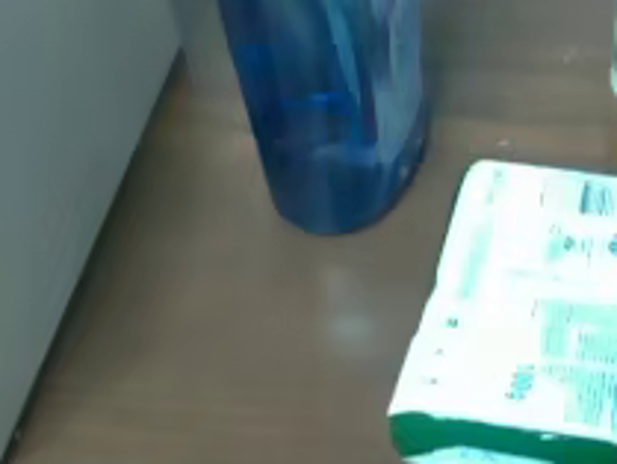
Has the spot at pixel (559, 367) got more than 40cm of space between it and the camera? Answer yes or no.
no
